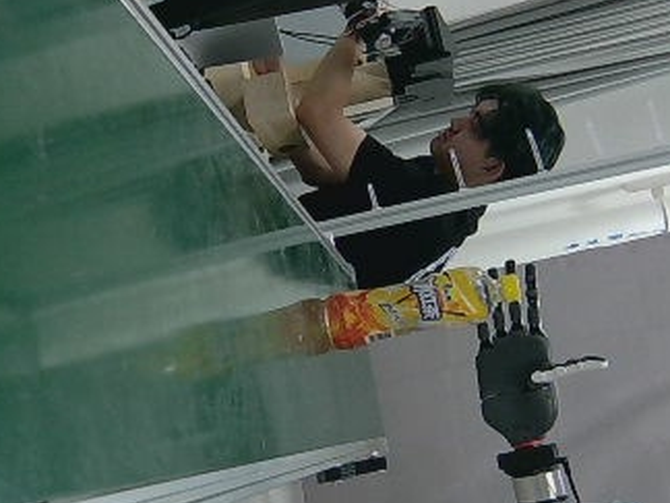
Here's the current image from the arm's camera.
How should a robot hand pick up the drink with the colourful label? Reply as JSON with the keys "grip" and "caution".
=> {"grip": "wrap the fingers around the body and keep it upright", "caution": "squeeze gently so the sides don't buckle, and avoid knocking it over"}
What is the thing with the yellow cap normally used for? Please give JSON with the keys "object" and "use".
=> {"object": "bottle", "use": "holding a drink"}
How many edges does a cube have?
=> Twelve edges
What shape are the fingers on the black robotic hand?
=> They are long, thin and jointed, like slender rods.
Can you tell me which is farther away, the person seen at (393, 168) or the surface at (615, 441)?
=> person seen at (393, 168)
